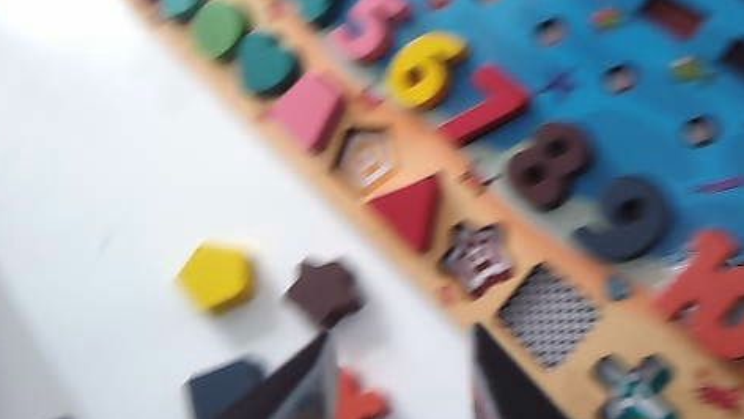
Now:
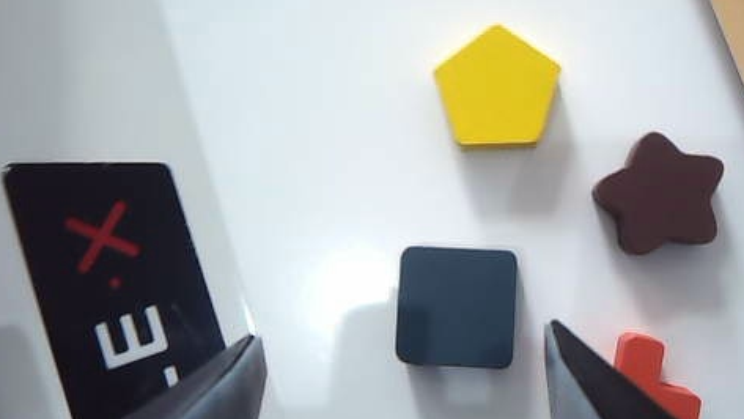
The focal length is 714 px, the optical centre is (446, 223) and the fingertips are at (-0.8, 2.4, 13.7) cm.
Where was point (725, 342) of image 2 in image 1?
[398, 357]
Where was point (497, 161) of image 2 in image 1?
[237, 311]
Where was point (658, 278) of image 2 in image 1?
[349, 337]
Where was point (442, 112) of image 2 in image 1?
[192, 296]
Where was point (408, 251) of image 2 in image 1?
[185, 385]
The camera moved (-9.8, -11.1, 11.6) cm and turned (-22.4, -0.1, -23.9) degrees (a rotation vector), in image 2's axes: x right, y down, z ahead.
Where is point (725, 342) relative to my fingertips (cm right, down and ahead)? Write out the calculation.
Same point in image 1: (398, 357)
Lens distortion: small
Without the rotation = (398, 357) rotated by (22.4, 0.1, 23.9) degrees = (407, 51)
Disparity in x = 407 - 725 = -318 px
Pixels from centre = 407 - 446 = -39 px
Depth = (focal length * move right - pixels from centre * move ahead) / disparity = (714 * (-9.8) - (-39) * 11.6) / (-318) = (-6997.2 - (-452.4)) / (-318) = -6544.8 / (-318) = 20.6 cm
Right of the camera = (x - centre x) * depth / focal length = (725 - 446) * 20.6 / 714 = 8.0 cm
Down from the camera = (y - centre y) * depth / focal length = (342 - 223) * 20.6 / 714 = 3.4 cm
Offset = (right, down, depth) - fingertips = (8.0, 3.4, 20.6) - (-0.8, 2.4, 13.7) = (8.8, 1.0, 6.9) cm
Between the fingers? no
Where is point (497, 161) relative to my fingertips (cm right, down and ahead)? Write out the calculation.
Same point in image 1: (237, 311)
Lens distortion: small
Without the rotation = (237, 311) rotated by (22.4, 0.1, 23.9) degrees = (269, -64)
Disparity in x = 269 - 497 = -228 px
Pixels from centre = 269 - 446 = -177 px
Depth = (focal length * move right - pixels from centre * move ahead) / disparity = (714 * (-9.8) - (-177) * 11.6) / (-228) = (-6997.2 - (-2053.2)) / (-228) = -4944 / (-228) = 21.7 cm
Right of the camera = (x - centre x) * depth / focal length = (497 - 446) * 21.7 / 714 = 1.6 cm
Down from the camera = (y - centre y) * depth / focal length = (161 - 223) * 21.7 / 714 = -1.9 cm
Offset = (right, down, depth) - fingertips = (1.6, -1.9, 21.7) - (-0.8, 2.4, 13.7) = (2.4, -4.3, 8.0) cm
Between the fingers? no
